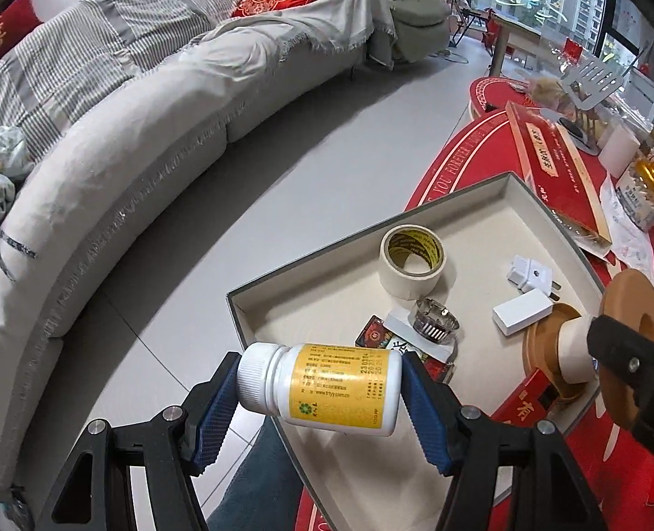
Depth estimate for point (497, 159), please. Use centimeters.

Approx. 29.2 centimeters.

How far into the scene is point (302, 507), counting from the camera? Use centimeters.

Approx. 13.5 centimeters.

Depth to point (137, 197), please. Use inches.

Approx. 21.5 inches.

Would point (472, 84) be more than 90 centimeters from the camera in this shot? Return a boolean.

False

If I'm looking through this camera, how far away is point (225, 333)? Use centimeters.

Approx. 64.8 centimeters.

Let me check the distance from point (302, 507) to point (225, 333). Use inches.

Approx. 22.2 inches.

